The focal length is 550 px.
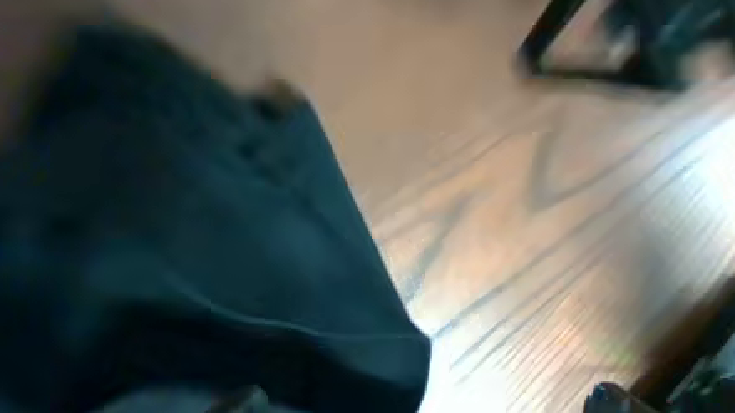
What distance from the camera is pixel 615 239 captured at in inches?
14.44

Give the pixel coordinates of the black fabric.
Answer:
(143,286)

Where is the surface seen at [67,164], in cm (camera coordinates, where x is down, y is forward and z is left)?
(-1.8, 25.5, 13.1)

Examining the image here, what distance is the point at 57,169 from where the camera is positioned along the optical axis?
0.25 metres

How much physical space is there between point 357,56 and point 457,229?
0.12 m

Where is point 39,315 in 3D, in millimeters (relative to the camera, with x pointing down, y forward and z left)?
(47, 249, 140)

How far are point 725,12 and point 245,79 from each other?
21.2cm

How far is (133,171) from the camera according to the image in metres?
0.27

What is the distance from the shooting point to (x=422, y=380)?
0.31 meters

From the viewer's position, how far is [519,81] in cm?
34.0

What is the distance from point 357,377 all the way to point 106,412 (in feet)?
0.39

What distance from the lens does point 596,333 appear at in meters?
0.36

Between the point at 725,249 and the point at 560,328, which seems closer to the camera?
the point at 560,328

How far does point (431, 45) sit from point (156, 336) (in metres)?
0.21

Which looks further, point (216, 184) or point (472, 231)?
point (472, 231)

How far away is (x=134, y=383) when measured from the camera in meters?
0.26

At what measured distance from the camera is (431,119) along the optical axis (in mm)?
319

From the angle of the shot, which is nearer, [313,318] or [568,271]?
[313,318]
